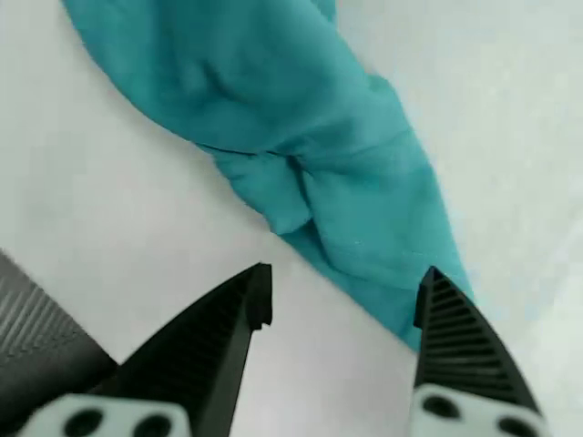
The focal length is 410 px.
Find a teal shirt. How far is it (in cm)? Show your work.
Position in the image: (301, 155)
Edges: (232, 187), (352, 55)
Apparent size = √((352 − 232)² + (187 − 55)²) = 178 px
True size ≈ 7.7 cm
Depth = focal length × true size ÷ apparent size = 410 × 7.7 ÷ 178 = 17.7 cm
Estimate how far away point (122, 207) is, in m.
0.233
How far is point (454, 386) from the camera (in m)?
0.082
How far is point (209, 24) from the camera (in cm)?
16.4
